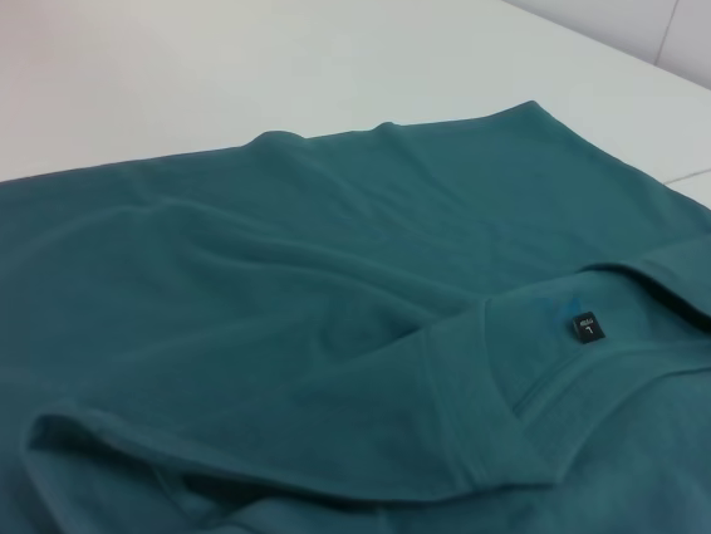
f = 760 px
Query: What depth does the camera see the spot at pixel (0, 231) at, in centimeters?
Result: 40.1 centimeters
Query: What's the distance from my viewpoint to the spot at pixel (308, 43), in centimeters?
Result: 74.6 centimeters
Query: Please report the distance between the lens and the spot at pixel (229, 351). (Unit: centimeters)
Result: 35.1 centimeters
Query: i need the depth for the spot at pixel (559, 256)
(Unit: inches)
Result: 18.4 inches
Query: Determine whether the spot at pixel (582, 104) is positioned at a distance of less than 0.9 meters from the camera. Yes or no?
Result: Yes
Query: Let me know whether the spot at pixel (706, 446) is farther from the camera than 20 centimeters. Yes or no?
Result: Yes
